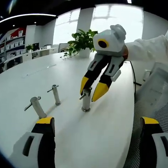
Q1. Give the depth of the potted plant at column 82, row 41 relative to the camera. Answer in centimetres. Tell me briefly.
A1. Depth: 75.5 cm.

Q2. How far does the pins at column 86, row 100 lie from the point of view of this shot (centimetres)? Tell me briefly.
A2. The camera is 18.4 cm from the pins at column 86, row 100.

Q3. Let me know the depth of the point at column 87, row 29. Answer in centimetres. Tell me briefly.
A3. Somewhere near 224.3 cm.

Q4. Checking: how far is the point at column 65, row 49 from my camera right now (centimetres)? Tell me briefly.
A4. 185.6 cm, roughly.

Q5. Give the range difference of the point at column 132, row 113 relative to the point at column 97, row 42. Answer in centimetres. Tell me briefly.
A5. The point at column 132, row 113 sits 2.5 cm further back.

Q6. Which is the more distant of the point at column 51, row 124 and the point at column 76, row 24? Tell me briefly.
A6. Looks like the point at column 76, row 24.

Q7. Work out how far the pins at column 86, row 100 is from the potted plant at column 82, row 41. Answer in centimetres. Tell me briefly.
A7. I'd say 77.4 cm.

